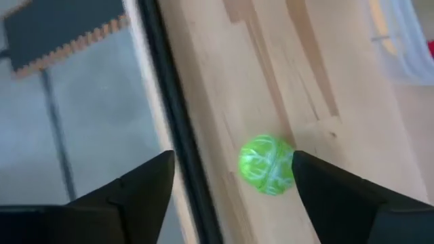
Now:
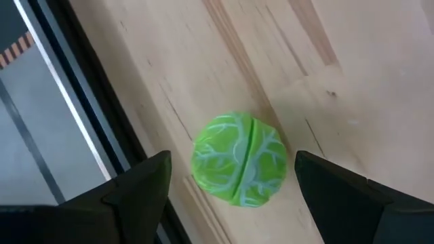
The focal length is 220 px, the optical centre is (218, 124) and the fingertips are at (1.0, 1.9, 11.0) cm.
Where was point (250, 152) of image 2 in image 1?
[276, 159]
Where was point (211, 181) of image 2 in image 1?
[251, 171]
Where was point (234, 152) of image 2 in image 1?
[268, 157]
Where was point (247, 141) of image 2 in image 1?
[275, 152]
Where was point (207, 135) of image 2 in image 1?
[254, 144]
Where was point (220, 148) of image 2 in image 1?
[260, 153]
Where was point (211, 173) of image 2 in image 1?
[252, 167]
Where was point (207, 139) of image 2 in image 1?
[253, 147]
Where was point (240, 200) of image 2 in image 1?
[266, 188]
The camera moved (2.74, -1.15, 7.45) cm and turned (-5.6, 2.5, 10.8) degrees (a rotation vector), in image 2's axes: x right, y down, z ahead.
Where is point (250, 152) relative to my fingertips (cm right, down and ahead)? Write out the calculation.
In image 1: (276, 159)
Lens distortion: small
Without the rotation = (276, 159) rotated by (5.6, -2.5, -10.8) degrees = (269, 127)
Disparity in y = 127 - 152 = -25 px
Pixels from centre = 127 - 124 = 3 px
Depth = (focal length × move down - pixels from centre × move ahead) / disparity = (220 × (-1.15) - 3 × 7.45) / (-25) = (-253 - 22.35) / (-25) = -275.35 / (-25) = 11.0 cm
Right of the camera = (x - centre x) × depth / focal length = (250 - 218) × 11.0 / 220 = 1.6 cm
Down from the camera = (y - centre y) × depth / focal length = (152 - 124) × 11.0 / 220 = 1.4 cm
From the fingertips = (right, down, depth) - fingertips = (1.6, 1.4, 11.0) - (1.0, 1.9, 11.0) = (0.6, -0.5, 0.0) cm
Between the fingers? yes
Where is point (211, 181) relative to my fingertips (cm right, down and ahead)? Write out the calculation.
In image 1: (251, 171)
Lens distortion: small
Without the rotation = (251, 171) rotated by (5.6, -2.5, -10.8) degrees = (247, 143)
Disparity in y = 143 - 181 = -38 px
Pixels from centre = 143 - 124 = 19 px
Depth = (focal length × move down - pixels from centre × move ahead) / disparity = (220 × (-1.15) - 19 × 7.45) / (-38) = (-253 - 141.55) / (-38) = -394.55 / (-38) = 10.4 cm
Right of the camera = (x - centre x) × depth / focal length = (211 - 218) × 10.4 / 220 = -0.3 cm
Down from the camera = (y - centre y) × depth / focal length = (181 - 124) × 10.4 / 220 = 2.7 cm
From the fingertips = (right, down, depth) - fingertips = (-0.3, 2.7, 10.4) - (1.0, 1.9, 11.0) = (-1.3, 0.8, -0.6) cm
Between the fingers? yes
